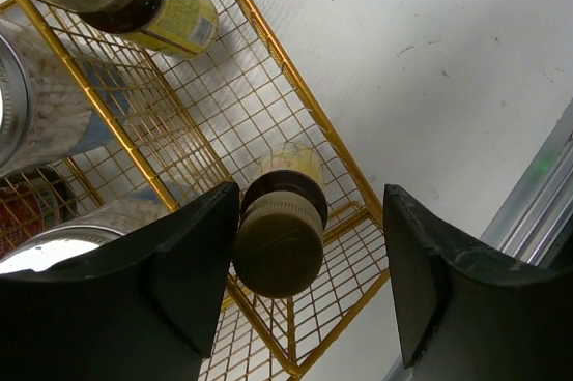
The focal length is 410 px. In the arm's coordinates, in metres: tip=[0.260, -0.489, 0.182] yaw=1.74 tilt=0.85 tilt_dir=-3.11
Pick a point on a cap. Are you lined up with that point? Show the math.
Cap: at (277, 255)
Going straight down, the gripper lands at: (308, 190)
Gap right in the picture ≈ -0.013 m
Gap up in the picture ≈ -0.016 m
Picture right, in the arm's axes = (cos(yaw), sin(yaw)) = (cos(1.74), sin(1.74)) = (-0.168, 0.986)
Picture up, in the arm's axes = (-sin(yaw), cos(yaw)) = (-0.986, -0.168)
Move = gap right × picture right + gap up × picture up = -0.013 × (-0.168, 0.986) + (-0.016) × (-0.986, -0.168) = (0.018, -0.010) m
New position = tip + move = (0.260, -0.489) + (0.018, -0.010) = (0.278, -0.499) m
Distance to move = √(0.018² + (-0.010)²) = 0.021 m
Lined up (within 0.02 m)? 0.021 ≥ 0.02, so no
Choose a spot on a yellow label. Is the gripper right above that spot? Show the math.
Yellow label: at (182, 30)
Going straight down, the gripper lands at: (308, 190)
Gap right in the picture ≈ -0.054 m
Gap up in the picture ≈ 0.069 m
Picture right, in the arm's axes = (cos(yaw), sin(yaw)) = (cos(1.74), sin(1.74)) = (-0.168, 0.986)
Picture up, in the arm's axes = (-sin(yaw), cos(yaw)) = (-0.986, -0.168)
Move = gap right × picture right + gap up × picture up = -0.054 × (-0.168, 0.986) + 0.069 × (-0.986, -0.168) = (-0.059, -0.065) m
New position = tip + move = (0.260, -0.489) + (-0.059, -0.065) = (0.201, -0.554) m
Distance to move = √((-0.059)² + (-0.065)²) = 0.088 m
Lined up (within 0.02 m)? 0.088 ≥ 0.02, so no
